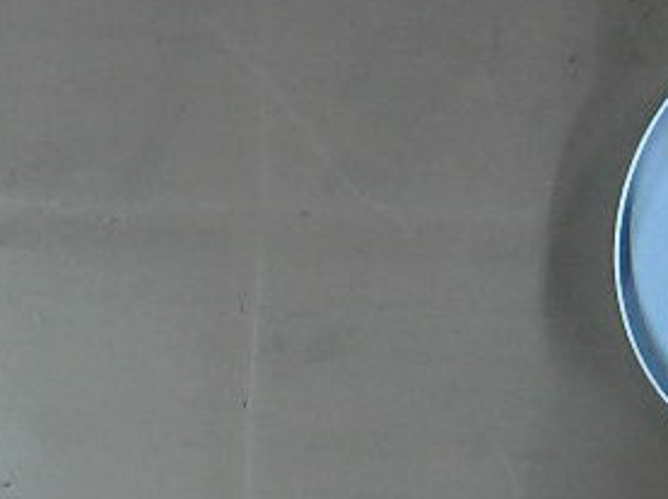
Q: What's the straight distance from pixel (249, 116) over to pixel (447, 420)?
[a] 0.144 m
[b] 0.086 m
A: [a]
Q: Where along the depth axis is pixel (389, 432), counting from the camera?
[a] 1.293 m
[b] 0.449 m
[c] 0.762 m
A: [b]
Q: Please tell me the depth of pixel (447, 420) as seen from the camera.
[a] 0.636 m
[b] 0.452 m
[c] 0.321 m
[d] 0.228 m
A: [b]
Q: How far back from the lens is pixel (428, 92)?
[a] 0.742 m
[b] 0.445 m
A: [b]
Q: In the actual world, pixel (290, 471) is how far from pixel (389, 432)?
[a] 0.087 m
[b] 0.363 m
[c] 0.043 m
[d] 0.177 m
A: [c]
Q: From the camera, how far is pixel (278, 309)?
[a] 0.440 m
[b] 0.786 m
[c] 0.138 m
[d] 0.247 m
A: [a]
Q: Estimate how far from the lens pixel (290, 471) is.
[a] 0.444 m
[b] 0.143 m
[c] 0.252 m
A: [a]
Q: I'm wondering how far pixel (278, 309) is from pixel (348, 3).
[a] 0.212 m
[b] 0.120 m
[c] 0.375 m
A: [b]
